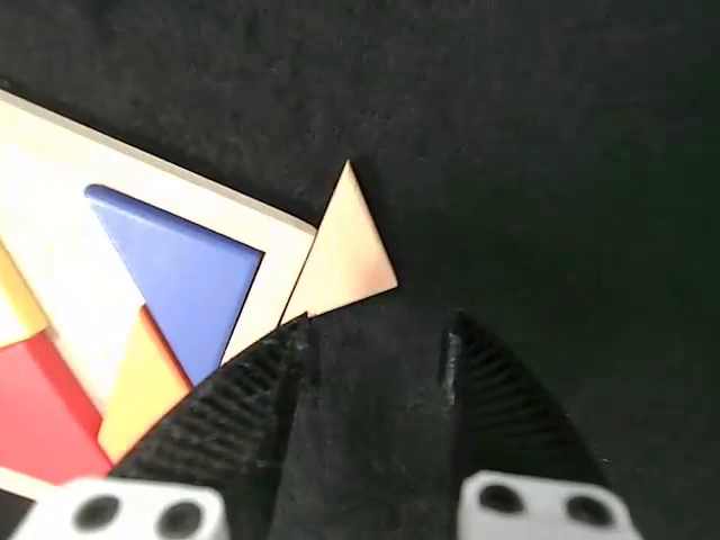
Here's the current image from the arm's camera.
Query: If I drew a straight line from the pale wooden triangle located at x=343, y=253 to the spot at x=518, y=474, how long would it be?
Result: 7.0 cm
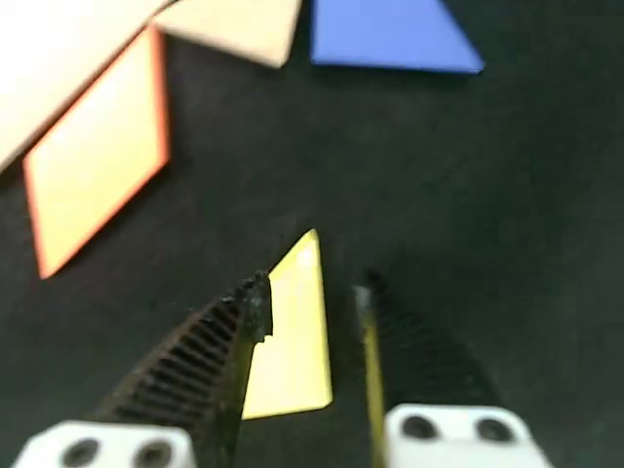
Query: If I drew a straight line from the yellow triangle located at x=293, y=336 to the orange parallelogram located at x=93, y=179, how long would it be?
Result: 8.3 cm
